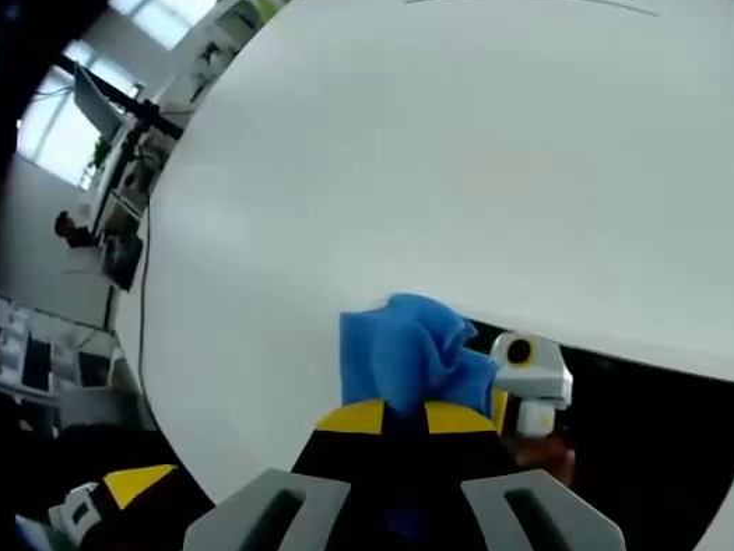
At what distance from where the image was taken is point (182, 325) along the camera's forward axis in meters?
0.260

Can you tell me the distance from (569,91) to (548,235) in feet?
0.356

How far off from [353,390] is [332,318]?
0.183 ft

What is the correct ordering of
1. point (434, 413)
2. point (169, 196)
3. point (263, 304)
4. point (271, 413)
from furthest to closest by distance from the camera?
point (169, 196), point (263, 304), point (271, 413), point (434, 413)

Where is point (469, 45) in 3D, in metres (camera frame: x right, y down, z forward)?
(0.080, -0.190, 0.177)

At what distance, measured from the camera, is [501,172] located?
0.141 m

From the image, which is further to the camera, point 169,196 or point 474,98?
point 169,196

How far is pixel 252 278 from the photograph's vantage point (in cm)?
21.5

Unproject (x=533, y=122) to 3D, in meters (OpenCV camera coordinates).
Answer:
(0.097, -0.092, 0.138)

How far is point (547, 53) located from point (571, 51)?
0.86 inches

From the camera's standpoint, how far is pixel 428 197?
159 millimetres

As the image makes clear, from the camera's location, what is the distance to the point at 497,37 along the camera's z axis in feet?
0.546

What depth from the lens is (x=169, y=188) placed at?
39.8cm

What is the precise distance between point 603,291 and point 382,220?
0.126m

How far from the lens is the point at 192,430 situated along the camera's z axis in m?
0.220

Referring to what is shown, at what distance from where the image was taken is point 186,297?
0.873 ft

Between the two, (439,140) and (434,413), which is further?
(439,140)

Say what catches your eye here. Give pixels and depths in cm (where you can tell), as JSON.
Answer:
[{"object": "round white table", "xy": [485, 137], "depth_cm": 15.1}, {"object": "mirror", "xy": [667, 445]}, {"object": "blue cloth", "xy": [408, 344], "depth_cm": 11.0}]
